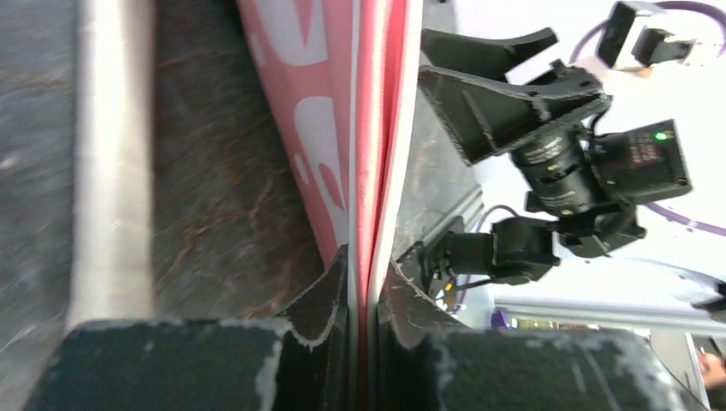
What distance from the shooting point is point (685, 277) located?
17.12 inches

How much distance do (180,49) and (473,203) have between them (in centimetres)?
64.2

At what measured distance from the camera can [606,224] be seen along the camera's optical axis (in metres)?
0.354

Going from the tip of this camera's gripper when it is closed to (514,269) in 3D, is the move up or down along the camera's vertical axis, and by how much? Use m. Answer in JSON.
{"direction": "down", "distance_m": 0.062}

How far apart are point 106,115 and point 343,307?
0.142 metres

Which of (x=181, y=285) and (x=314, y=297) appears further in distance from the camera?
(x=181, y=285)

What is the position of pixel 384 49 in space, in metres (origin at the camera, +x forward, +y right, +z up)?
(0.100, 0.004, 0.043)

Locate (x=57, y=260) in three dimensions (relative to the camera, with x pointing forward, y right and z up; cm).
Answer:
(14.7, -12.5, -2.2)

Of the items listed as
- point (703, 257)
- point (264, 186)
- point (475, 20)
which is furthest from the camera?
point (475, 20)

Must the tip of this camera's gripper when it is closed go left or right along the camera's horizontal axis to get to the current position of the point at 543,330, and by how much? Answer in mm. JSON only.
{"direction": "right", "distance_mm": 18}

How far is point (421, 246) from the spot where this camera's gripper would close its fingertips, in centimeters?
34.0

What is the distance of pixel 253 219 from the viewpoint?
0.240 metres

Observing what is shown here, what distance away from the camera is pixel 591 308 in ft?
2.652

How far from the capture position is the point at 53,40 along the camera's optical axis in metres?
0.150

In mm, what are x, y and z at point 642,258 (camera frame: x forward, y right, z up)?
(436, 326, -61)

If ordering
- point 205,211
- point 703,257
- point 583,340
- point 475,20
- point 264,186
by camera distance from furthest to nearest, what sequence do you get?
1. point 475,20
2. point 703,257
3. point 264,186
4. point 205,211
5. point 583,340

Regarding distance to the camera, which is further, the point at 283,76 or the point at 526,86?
the point at 526,86

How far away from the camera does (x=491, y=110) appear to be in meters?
0.258

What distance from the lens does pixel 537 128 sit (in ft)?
0.825

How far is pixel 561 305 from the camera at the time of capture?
0.834 metres

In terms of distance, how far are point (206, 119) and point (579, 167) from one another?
29.3 centimetres

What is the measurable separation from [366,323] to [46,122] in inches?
6.00

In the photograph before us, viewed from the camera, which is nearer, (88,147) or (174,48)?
(88,147)

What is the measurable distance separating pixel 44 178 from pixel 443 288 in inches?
19.12

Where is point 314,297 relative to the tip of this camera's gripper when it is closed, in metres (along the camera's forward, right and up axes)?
(-0.058, -0.011, -0.004)

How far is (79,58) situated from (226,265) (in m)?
0.123

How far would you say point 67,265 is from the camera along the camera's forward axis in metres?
0.150
